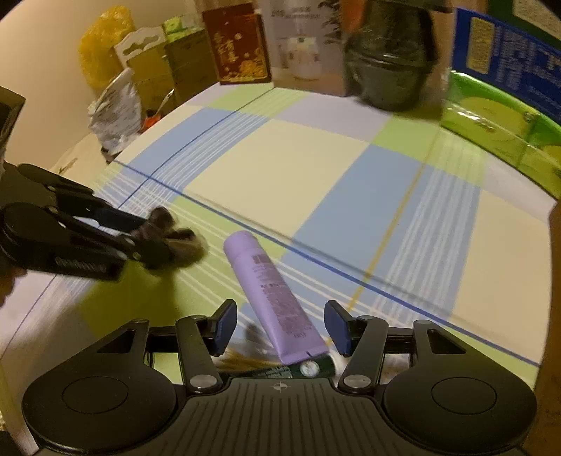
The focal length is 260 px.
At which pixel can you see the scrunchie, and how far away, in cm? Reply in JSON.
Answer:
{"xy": [175, 235], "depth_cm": 21.7}

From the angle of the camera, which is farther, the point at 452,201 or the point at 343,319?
the point at 452,201

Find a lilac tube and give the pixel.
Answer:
(274, 298)

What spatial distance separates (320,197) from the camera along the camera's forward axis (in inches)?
9.82

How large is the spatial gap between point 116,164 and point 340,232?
0.359 meters

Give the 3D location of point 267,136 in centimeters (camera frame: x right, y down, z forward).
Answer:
(-1.6, -14.0, 32.4)

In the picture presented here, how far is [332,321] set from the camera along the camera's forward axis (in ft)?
0.398

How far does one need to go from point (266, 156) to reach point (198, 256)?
0.145 metres

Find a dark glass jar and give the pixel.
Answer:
(389, 70)

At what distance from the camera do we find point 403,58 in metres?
0.248

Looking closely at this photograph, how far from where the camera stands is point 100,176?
1.123ft

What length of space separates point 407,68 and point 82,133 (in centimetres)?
173.1

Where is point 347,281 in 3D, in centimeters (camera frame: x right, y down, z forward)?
(5.2, 2.9, 19.7)

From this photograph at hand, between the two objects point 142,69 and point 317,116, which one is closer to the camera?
point 317,116

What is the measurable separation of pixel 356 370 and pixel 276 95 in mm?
439

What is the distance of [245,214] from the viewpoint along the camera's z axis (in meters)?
0.250

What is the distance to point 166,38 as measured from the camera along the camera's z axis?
0.982 meters

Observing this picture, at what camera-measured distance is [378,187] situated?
0.247 metres

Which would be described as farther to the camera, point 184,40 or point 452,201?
point 184,40

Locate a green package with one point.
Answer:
(497, 126)

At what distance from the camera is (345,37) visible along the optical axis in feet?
0.929
